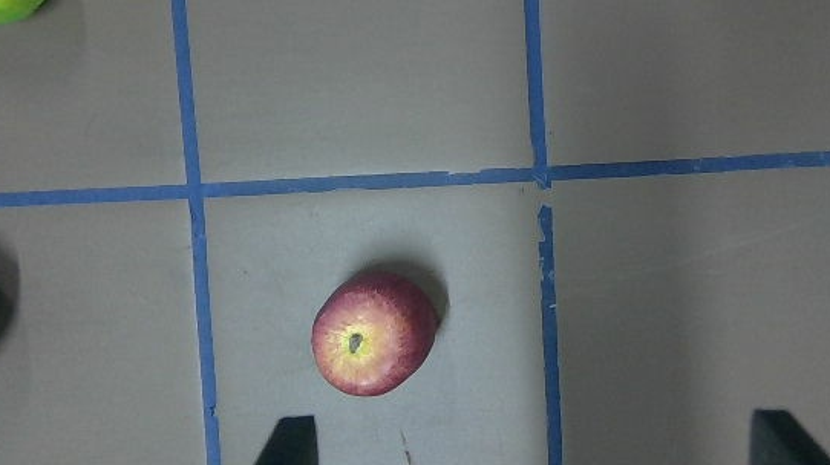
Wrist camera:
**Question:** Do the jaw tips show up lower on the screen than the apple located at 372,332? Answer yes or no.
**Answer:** Yes

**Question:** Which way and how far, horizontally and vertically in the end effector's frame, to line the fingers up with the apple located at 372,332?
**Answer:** 0.077 metres left and 0.071 metres down

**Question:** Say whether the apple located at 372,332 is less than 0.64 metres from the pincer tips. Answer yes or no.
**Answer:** Yes

